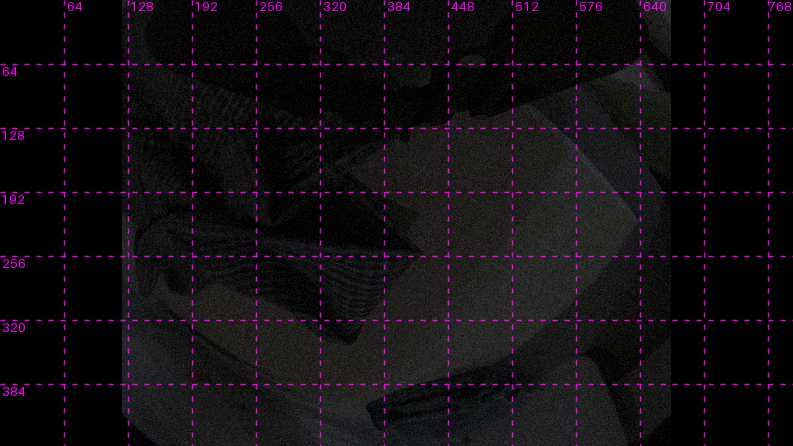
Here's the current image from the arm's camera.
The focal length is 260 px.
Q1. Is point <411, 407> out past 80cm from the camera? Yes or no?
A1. No.

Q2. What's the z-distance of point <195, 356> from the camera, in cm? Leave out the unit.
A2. 37.0

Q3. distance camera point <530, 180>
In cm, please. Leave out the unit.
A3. 21.6

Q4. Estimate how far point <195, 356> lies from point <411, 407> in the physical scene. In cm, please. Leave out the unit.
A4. 47.7

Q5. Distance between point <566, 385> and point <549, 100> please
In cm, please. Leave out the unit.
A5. 50.0

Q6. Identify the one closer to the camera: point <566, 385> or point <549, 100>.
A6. point <549, 100>

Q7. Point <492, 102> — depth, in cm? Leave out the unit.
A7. 7.7

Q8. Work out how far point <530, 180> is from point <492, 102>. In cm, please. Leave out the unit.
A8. 16.9

